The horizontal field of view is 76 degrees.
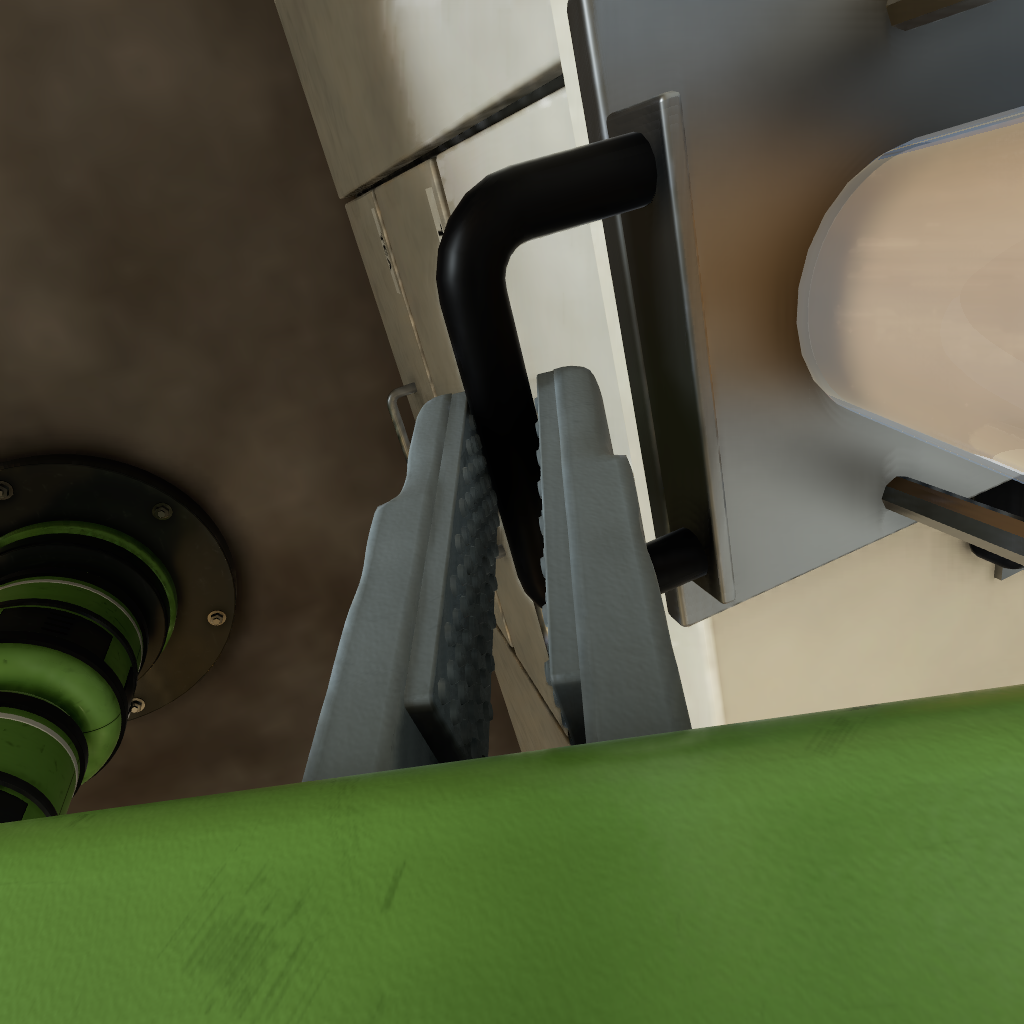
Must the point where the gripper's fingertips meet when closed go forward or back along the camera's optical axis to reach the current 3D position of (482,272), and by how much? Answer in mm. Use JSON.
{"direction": "back", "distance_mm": 37}

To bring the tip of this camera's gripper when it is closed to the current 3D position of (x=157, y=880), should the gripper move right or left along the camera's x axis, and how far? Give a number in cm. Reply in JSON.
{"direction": "left", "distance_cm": 2.7}

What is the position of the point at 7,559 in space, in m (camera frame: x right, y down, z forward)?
(-0.629, 0.059, 0.818)

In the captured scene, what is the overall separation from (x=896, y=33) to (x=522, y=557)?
5.15 inches

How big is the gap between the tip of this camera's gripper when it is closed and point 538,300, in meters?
0.181

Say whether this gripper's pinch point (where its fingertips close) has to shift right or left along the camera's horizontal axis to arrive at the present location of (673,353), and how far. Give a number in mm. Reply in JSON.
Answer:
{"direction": "right", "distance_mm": 30}

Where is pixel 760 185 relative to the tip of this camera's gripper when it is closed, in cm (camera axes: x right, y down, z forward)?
(5.0, -4.0, -0.9)

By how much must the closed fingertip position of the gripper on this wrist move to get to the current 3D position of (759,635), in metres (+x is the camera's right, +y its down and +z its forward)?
(0.084, 0.070, 0.083)

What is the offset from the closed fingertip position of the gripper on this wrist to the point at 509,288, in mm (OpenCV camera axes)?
(-2, -89, 198)

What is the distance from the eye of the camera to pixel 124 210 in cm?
82.3

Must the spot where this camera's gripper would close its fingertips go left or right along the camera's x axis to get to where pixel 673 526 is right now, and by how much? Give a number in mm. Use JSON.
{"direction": "right", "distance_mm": 37}

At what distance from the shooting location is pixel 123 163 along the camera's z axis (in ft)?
2.645

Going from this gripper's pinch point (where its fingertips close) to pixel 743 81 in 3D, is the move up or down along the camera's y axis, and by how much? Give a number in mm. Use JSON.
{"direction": "up", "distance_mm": 56}

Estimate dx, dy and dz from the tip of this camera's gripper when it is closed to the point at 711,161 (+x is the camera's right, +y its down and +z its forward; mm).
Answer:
(38, -42, -14)

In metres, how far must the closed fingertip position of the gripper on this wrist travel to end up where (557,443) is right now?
0.044

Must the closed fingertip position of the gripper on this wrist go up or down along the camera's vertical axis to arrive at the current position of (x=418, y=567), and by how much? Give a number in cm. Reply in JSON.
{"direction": "down", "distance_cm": 3.4}

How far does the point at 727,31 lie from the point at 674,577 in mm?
106

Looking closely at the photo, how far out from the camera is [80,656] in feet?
2.272

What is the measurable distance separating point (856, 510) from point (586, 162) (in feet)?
0.399

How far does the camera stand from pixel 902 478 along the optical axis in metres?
0.177
